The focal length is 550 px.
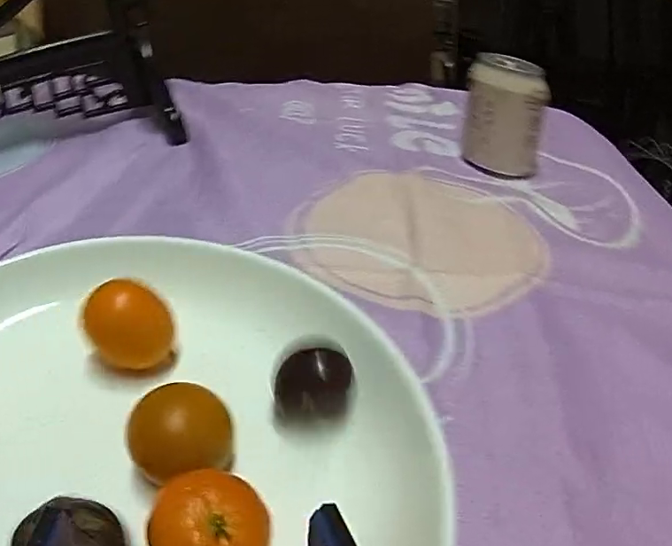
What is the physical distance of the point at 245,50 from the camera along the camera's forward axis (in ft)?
3.476

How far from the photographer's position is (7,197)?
0.373m

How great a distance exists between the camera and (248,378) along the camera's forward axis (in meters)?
0.219

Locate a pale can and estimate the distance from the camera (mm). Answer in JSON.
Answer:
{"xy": [505, 114], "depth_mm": 396}

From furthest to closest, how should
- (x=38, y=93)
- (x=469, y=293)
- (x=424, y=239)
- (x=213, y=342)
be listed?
(x=38, y=93) → (x=424, y=239) → (x=469, y=293) → (x=213, y=342)

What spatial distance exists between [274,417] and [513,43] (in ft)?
9.785

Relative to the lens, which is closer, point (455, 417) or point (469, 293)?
point (455, 417)

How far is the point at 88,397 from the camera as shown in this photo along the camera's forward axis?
0.671 ft

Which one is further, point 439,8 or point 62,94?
point 439,8

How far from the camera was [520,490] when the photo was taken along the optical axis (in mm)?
191

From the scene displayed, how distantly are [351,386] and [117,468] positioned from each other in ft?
0.305

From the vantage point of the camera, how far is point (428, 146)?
1.506 ft

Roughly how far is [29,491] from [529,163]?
0.409 meters

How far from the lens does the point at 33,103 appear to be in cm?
43.6

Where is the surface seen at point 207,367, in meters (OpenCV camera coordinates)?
(-0.054, 0.039, 0.222)

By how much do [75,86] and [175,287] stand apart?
321mm

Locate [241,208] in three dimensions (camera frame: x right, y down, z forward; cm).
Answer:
(-6.0, -4.2, 35.1)

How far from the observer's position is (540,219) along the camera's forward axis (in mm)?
363
